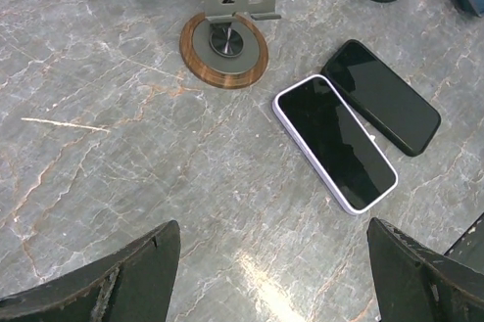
- Seen from the camera, to align the gripper with the black phone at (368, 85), should I move the black phone right or left?
= left
- If a spotlight crossed the photo starting at the right edge, would it light the black phone after or before lighting the centre?
= before
